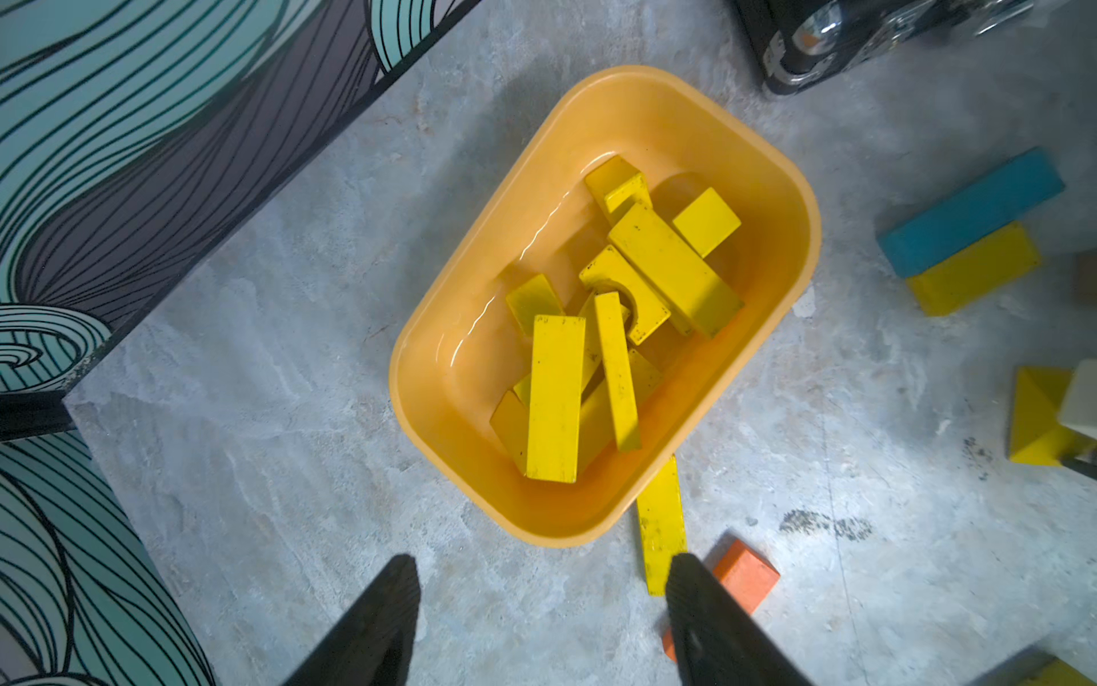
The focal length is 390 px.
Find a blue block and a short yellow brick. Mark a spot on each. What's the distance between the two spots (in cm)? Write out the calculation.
Blue block: at (920, 244), depth ≈ 23.7 cm
Short yellow brick: at (706, 222), depth ≈ 23.9 cm
Offset across the image ≈ 13.2 cm
Depth offset = 23.9 - 23.7 = 0.2 cm
Total distance = √(offset across the image² + depth offset²) = √(13.2² + 0.2²) = 13.2 cm
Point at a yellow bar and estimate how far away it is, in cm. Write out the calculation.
Location: (607, 303)
Edges: (604, 294), (630, 450)
Size in the image = √((630 - 604)² + (450 - 294)²) = 158 px
Real size ≈ 9.0 cm
Distance = focal length × real size / size in the image = 390 × 9.0 / 158 = 22.2 cm
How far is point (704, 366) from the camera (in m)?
0.235
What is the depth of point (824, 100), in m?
0.256
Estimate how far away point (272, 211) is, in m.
0.318
